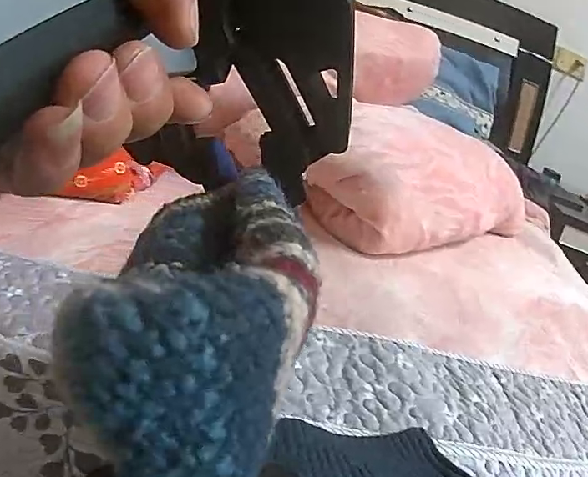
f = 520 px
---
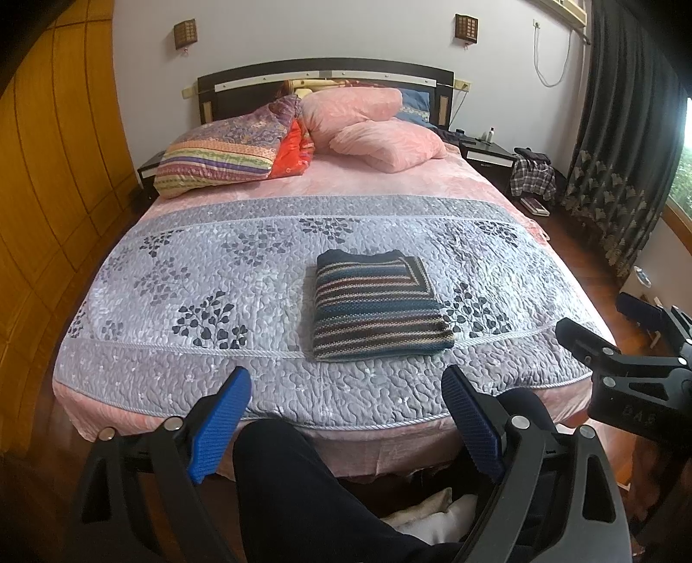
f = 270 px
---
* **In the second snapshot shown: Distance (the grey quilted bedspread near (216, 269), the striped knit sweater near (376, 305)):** 0.422 m
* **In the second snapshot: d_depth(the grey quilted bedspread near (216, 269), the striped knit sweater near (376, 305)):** 0.116 m
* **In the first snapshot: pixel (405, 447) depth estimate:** 0.408 m
